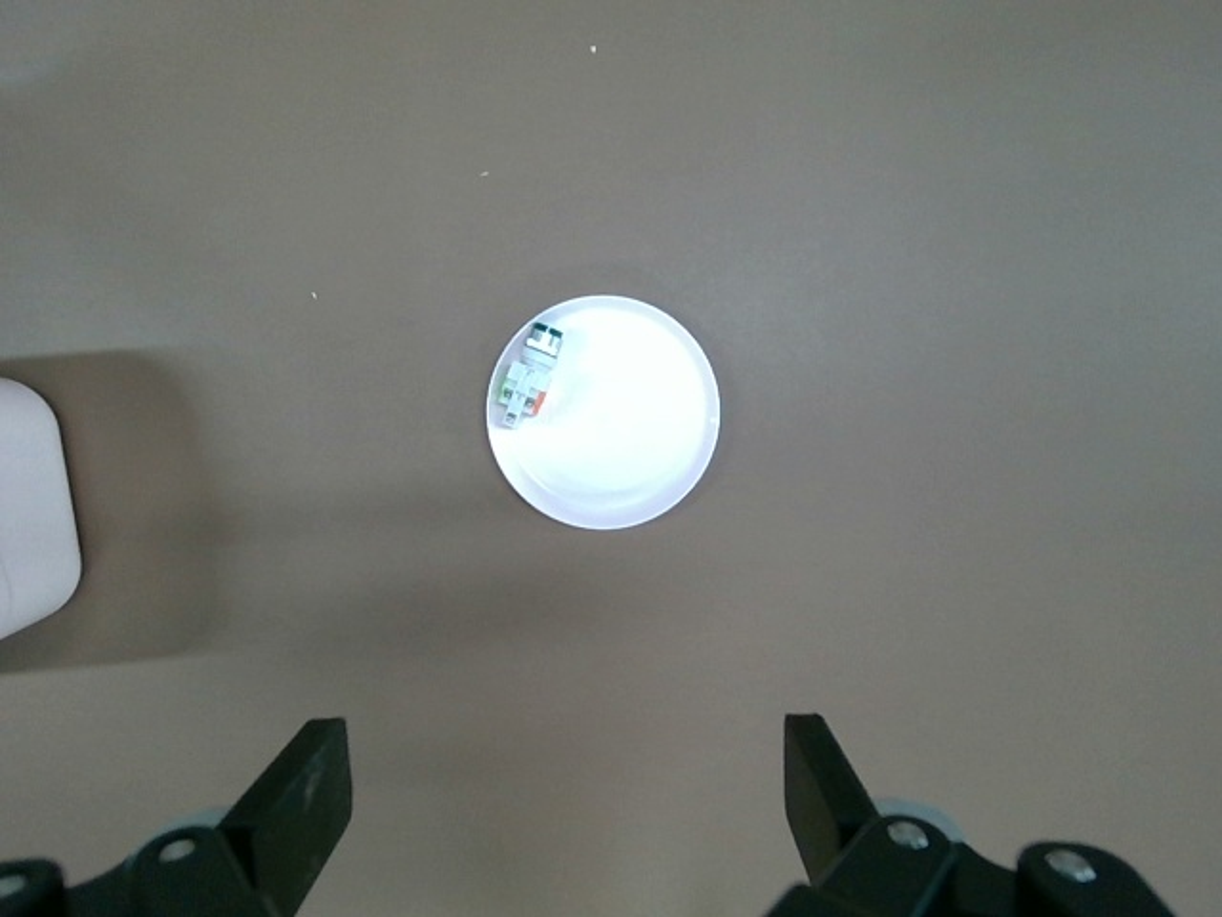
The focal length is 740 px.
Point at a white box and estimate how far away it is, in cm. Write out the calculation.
Position in the image: (27, 503)
Endpoints: (41, 396), (41, 619)
Size in pixels = 619 - 396 = 223 px
Physical size ≈ 17.5 cm
Distance = focal length × physical size / size in pixels = 740 × 17.5 / 223 = 58.1 cm
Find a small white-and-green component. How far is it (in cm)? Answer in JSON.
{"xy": [522, 383], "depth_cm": 56.6}
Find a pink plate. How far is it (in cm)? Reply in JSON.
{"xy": [638, 459], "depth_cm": 60.4}
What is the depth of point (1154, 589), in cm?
61.9
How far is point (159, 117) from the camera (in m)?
0.582
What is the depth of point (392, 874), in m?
0.642
